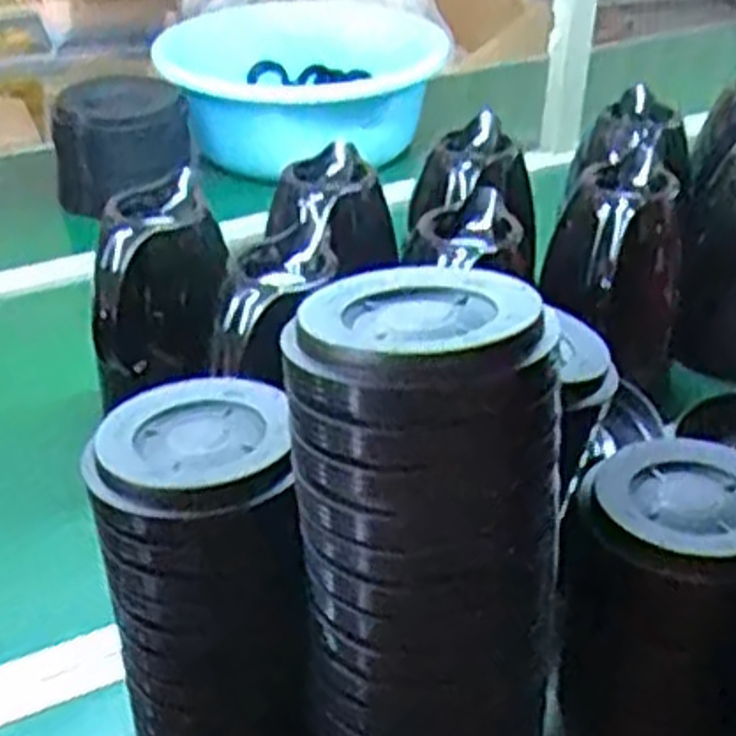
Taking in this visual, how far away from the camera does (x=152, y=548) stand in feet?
1.753

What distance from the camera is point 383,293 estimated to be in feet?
1.658

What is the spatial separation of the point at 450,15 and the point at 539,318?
7.085 feet

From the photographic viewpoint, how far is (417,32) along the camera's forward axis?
156.0 centimetres

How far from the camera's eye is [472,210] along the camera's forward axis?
2.805 feet

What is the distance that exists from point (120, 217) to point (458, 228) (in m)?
0.263

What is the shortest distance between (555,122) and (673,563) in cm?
96.0

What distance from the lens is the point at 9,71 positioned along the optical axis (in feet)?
8.906

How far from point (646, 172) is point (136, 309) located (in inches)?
17.18

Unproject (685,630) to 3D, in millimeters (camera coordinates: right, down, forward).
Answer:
(177, 147, 586)

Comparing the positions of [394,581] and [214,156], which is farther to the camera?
[214,156]

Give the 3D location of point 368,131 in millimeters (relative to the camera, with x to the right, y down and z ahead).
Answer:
(0, -304, 1384)

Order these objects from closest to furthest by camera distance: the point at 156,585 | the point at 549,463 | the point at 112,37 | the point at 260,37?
1. the point at 549,463
2. the point at 156,585
3. the point at 260,37
4. the point at 112,37

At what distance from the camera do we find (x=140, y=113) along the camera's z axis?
1.241m

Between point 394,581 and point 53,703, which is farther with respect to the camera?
point 53,703

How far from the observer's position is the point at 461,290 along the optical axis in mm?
508

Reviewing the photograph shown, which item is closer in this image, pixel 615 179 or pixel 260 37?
pixel 615 179

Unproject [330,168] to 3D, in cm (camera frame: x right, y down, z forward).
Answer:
(-3.2, -17.2, 92.4)

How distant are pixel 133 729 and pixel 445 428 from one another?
1.130ft

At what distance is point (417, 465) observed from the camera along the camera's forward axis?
455 millimetres

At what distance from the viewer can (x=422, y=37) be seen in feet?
5.146

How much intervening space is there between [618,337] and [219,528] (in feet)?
1.448

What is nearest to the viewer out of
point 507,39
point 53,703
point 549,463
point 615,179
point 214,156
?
point 549,463
